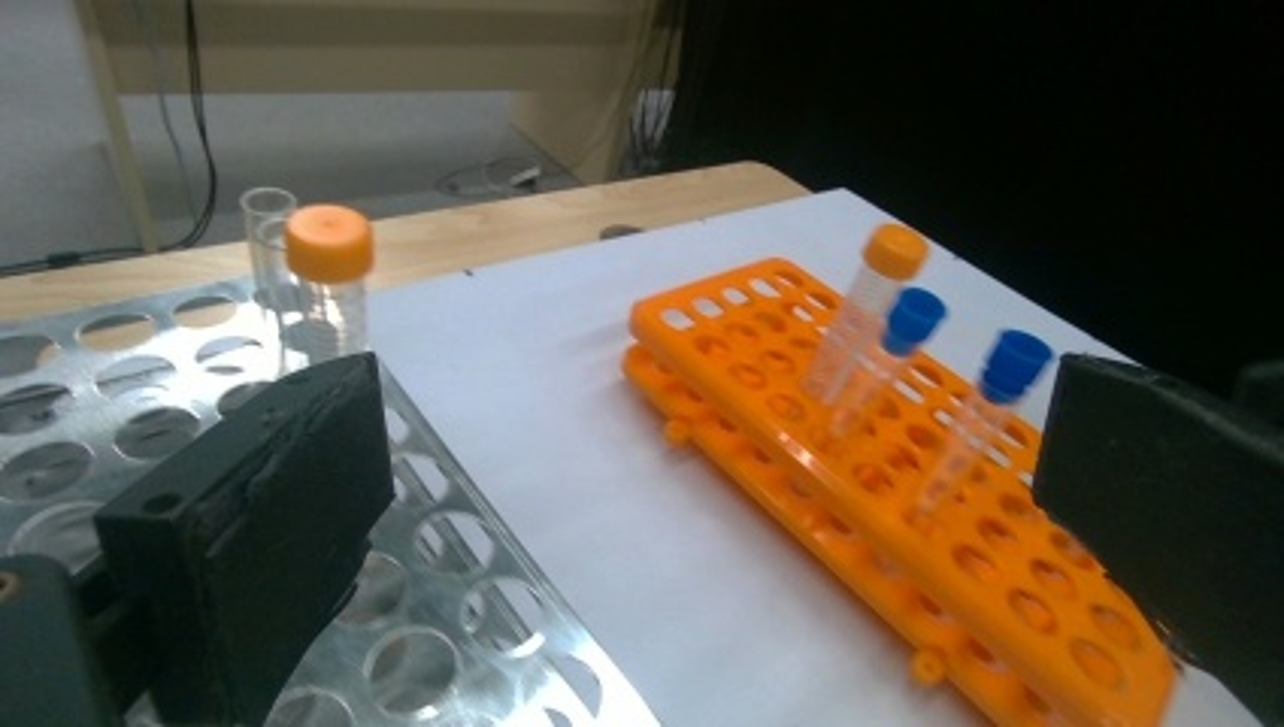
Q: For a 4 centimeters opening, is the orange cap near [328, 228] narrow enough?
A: Yes.
